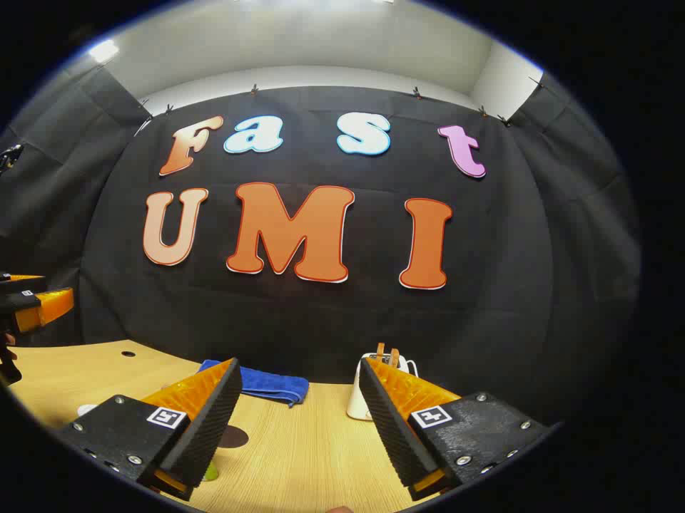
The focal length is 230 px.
camera range to pixel (307, 219) (mm) = 604
pixel (191, 410) depth (from camera) (mm) = 62
d(pixel (387, 247), pixel (265, 412)) (mm) = 562
sensor-to-pixel (454, 243) distance (mm) = 620
